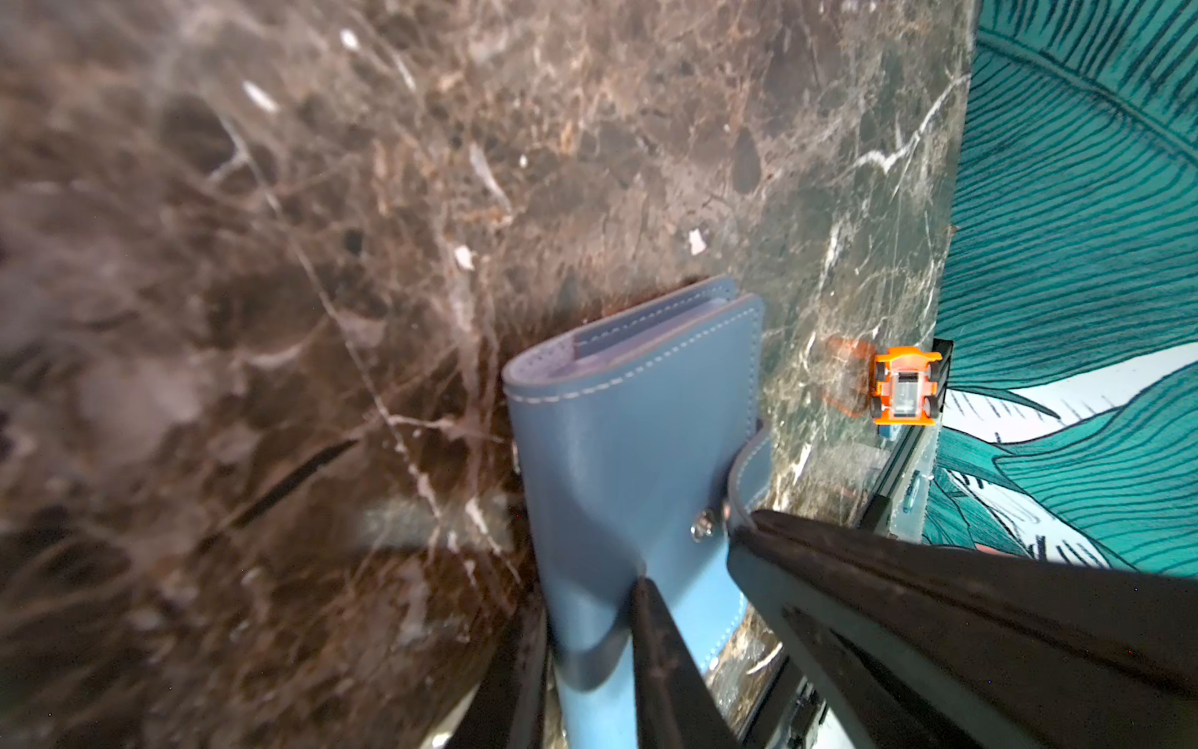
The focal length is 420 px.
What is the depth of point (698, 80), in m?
0.101
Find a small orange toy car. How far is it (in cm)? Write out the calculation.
Pixel: (905, 401)
Edge pixels: (904, 424), (908, 346)
Apparent size = √((908 - 904)² + (424 - 346)²) = 78 px
Real size ≈ 4.4 cm
Distance = focal length · real size / apparent size = 420 · 4.4 / 78 = 23.7 cm
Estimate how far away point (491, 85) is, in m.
0.068
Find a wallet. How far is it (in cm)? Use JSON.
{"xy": [642, 435], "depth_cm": 8.2}
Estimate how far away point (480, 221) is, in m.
0.071
